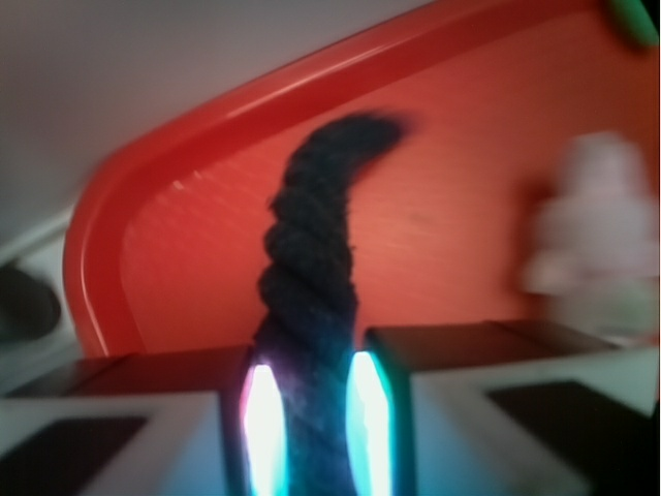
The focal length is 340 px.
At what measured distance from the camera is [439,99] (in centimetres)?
14.0

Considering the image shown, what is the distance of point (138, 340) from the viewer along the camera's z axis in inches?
5.53

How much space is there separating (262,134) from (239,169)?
0.02 metres

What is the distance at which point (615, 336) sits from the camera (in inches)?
3.95

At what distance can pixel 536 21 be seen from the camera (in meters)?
0.14

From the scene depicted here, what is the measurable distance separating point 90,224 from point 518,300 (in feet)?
0.58

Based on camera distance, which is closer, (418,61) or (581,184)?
(581,184)

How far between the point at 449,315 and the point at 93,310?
0.14m

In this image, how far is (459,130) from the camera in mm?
139

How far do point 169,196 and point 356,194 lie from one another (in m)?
0.08

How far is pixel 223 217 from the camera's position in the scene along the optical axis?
0.465ft

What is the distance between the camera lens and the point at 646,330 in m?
0.10

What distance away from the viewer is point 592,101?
138 mm

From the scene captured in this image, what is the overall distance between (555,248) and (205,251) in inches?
5.19

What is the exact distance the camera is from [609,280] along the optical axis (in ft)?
0.34

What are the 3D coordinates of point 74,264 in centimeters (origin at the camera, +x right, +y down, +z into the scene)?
(-9.7, 0.4, 13.3)

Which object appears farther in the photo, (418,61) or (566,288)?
(418,61)

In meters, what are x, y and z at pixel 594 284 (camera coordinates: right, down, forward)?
(0.092, 0.010, 0.106)

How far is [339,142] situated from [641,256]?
11.4 centimetres

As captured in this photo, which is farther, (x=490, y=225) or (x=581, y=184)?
(x=490, y=225)

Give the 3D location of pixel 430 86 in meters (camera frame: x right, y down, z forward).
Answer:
(0.049, -0.071, 0.141)
